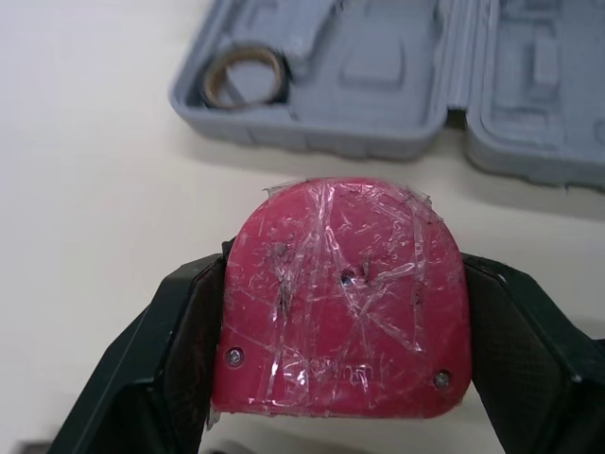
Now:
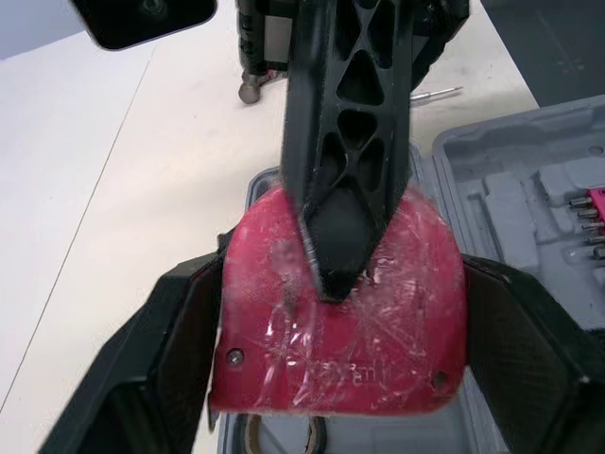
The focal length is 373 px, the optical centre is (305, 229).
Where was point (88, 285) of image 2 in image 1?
out of view
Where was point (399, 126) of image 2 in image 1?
moved
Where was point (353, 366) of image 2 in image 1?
moved
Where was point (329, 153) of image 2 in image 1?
moved
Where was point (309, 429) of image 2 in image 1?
[272, 84]
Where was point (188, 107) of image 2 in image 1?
out of view
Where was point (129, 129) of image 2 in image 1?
out of view
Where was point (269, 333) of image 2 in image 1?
moved
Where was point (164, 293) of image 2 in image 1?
on the gripper
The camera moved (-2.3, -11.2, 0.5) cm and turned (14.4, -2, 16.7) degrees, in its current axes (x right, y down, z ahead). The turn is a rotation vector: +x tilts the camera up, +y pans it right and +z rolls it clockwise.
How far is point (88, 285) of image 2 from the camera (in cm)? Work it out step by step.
Match in image 1: out of view, so can't triangulate
Estimated depth ~ 29.7 cm
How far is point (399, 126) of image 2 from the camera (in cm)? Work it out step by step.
Match in image 1: it moved, so can't triangulate
Estimated depth ~ 7.2 cm
